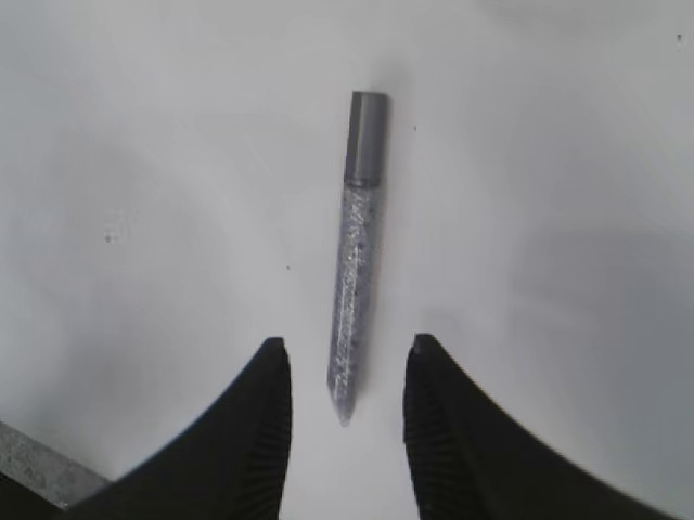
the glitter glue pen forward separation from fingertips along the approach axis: 8 cm
